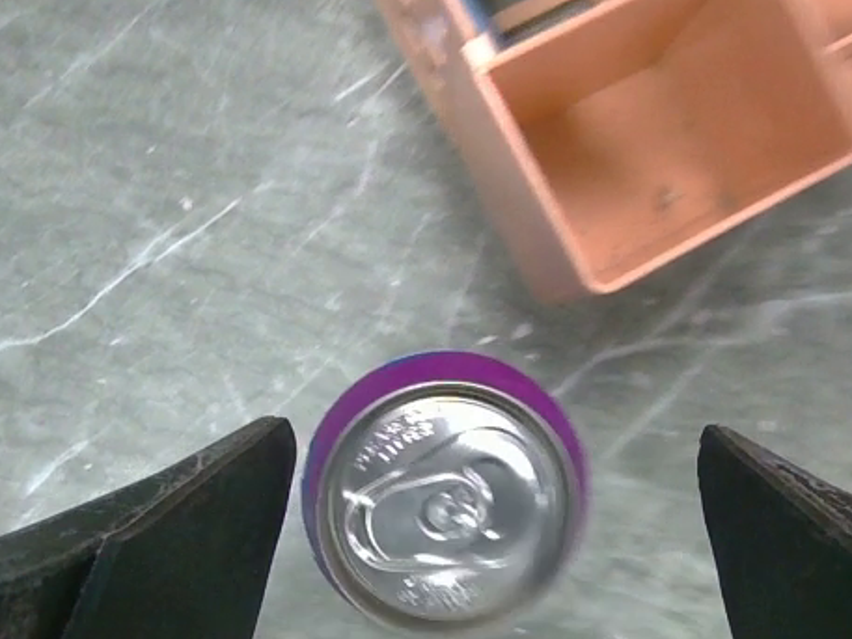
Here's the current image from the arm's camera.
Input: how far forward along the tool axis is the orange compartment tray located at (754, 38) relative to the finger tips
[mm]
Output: 119 mm
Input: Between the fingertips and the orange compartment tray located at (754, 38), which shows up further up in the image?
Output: the orange compartment tray located at (754, 38)
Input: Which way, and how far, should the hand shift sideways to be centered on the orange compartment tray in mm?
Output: right: 69 mm
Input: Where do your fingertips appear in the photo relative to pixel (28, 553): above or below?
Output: above
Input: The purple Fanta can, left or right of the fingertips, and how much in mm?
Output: left: 13 mm
